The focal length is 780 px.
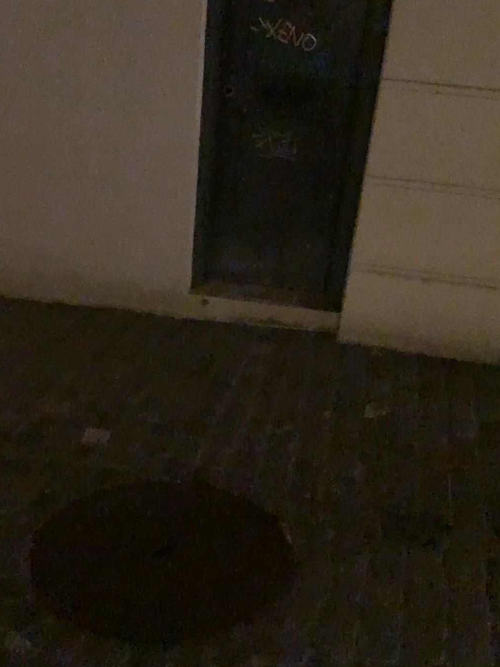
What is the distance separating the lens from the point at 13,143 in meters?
3.46

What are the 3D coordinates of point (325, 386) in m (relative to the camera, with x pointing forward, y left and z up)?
(3.08, -0.30, -0.21)

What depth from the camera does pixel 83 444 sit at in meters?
2.60

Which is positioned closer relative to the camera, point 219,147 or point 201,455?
point 201,455

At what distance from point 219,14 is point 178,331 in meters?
1.36

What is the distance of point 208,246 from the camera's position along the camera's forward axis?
3.67 m

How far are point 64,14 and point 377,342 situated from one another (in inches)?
75.1

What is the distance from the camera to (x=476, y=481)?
2567 mm

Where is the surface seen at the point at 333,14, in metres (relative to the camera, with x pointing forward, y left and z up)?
(3.27, -0.35, 1.33)

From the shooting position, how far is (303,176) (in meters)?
3.56

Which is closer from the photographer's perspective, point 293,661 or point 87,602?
point 293,661

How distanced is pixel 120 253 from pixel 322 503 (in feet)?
5.53

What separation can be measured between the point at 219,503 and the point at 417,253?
1.50m

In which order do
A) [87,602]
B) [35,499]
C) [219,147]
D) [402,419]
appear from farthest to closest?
[219,147]
[402,419]
[35,499]
[87,602]

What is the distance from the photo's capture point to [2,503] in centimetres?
226

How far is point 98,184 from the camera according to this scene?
3464mm

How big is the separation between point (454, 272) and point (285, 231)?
81 cm

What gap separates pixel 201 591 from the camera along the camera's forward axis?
1.98 meters

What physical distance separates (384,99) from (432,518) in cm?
164

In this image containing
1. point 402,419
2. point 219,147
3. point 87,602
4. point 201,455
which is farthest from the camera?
point 219,147

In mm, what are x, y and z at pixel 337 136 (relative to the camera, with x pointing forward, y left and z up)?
(3444, -381, 864)

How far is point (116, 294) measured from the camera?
3.65 meters

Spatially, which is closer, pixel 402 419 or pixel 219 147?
pixel 402 419
